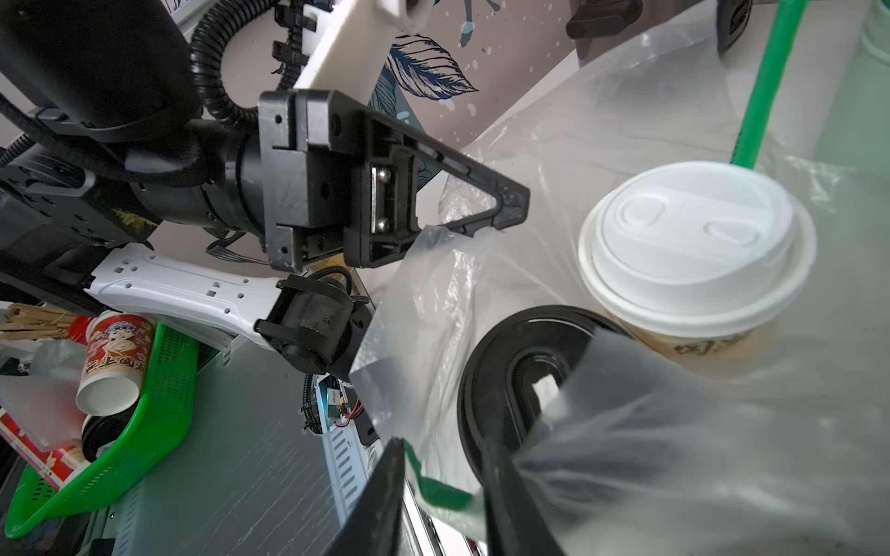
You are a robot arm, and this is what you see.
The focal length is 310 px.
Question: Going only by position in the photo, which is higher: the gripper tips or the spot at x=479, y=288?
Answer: The spot at x=479, y=288 is higher in the photo.

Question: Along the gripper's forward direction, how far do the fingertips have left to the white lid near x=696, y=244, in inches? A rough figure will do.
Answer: 2 in in the pointing direction.

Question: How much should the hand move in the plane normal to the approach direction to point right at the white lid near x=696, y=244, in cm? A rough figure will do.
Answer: Move the gripper 10 cm right and 4 cm up.

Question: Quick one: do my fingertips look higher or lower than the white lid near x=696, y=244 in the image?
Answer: The fingertips are lower in the image.

